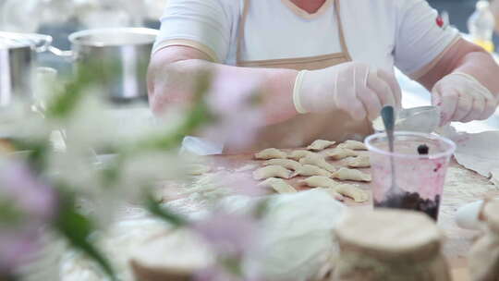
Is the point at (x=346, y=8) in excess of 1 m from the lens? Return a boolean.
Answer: true
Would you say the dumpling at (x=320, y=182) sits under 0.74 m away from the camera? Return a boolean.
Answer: false
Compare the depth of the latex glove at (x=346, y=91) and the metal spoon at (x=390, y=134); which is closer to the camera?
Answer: metal spoon
